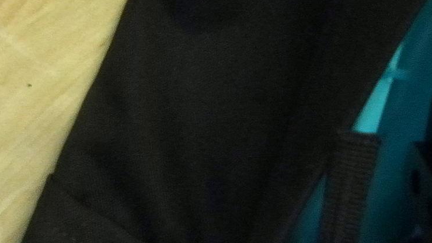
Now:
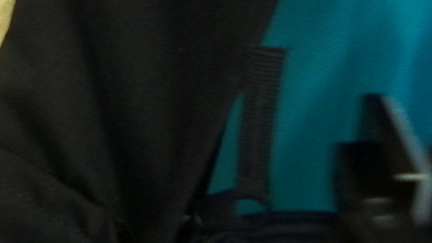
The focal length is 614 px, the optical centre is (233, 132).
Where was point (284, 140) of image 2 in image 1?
out of view
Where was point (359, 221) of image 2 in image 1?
on the gripper
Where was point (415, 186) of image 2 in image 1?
on the gripper
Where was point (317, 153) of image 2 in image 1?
out of view
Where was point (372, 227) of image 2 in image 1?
on the gripper
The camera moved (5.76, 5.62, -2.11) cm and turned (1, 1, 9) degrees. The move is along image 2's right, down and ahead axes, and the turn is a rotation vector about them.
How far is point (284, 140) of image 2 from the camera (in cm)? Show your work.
Match in image 1: out of view, so can't triangulate
Estimated depth: about 25.0 cm
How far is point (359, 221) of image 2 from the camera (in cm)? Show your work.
Match in image 1: it moves with the camera, so can't triangulate
Estimated depth: about 11.3 cm
